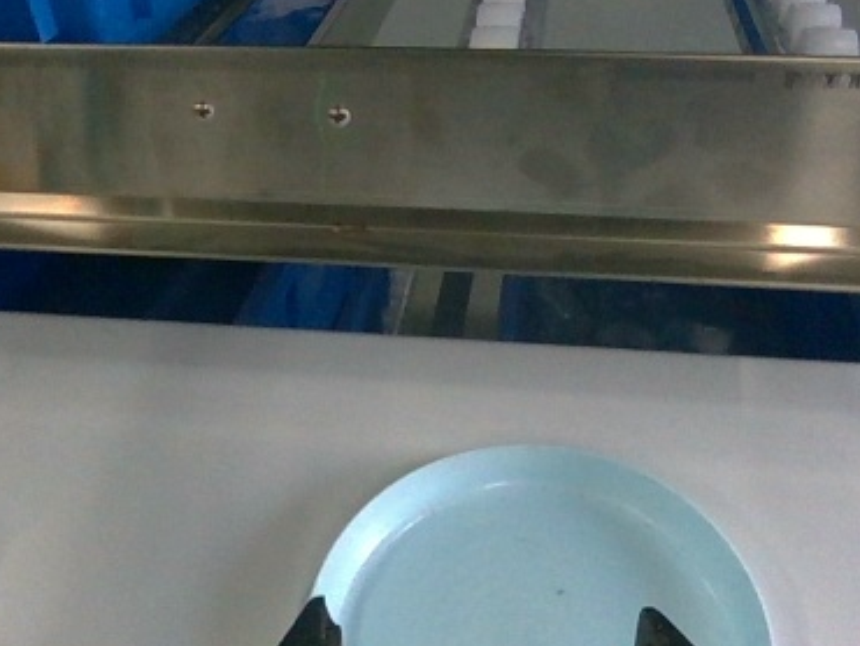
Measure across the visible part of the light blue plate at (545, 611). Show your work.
True size ≈ 18.5 cm
Endpoints: (314, 587), (768, 634)
Size in the image = √((768 − 314)² + (634 − 587)²) = 456 px
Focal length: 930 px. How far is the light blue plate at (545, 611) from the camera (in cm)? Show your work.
Depth = focal length × true size / size in the image = 930 × 18.5 / 456 = 37.7 cm
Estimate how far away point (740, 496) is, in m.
0.433
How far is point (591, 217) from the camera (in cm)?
39.5
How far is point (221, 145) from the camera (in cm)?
39.7
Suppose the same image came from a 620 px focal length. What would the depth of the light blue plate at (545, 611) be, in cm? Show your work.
Depth = focal length × true size / size in the image = 620 × 18.5 / 456 = 25.2 cm
